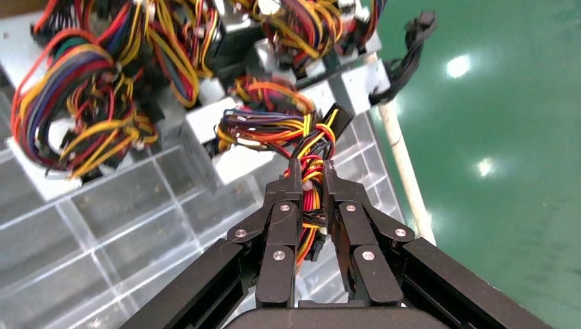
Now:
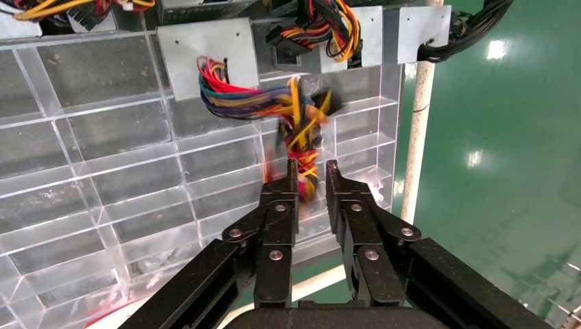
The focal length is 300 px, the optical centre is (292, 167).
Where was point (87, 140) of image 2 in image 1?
[121, 261]
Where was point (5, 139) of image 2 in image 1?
[54, 282]
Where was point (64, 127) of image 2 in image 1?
[101, 255]
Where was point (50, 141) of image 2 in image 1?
[91, 272]
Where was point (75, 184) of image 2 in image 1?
[117, 305]
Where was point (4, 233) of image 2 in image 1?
out of view
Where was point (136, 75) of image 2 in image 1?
[150, 193]
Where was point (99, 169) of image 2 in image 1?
[135, 285]
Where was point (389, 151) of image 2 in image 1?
[385, 186]
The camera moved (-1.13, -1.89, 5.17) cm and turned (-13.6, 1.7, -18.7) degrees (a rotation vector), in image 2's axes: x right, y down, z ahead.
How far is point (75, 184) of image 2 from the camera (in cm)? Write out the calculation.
Same point in image 1: (117, 305)
Lens distortion: small
With the camera's turn undone = (117, 305) rotated by (13.6, -1.7, 18.7) degrees = (92, 168)
Disparity in x = 92 - 75 = 17 px
Pixels from centre = 92 - 292 = -200 px
Depth = (focal length * move right - pixels from centre * move ahead) / disparity = (300 * (-1.13) - (-200) * 5.17) / 17 = (-339 - (-1034)) / 17 = 695 / 17 = 40.9 cm
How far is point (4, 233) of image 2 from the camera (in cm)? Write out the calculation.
Same point in image 1: out of view, so can't triangulate
Estimated depth ≈ 40.3 cm
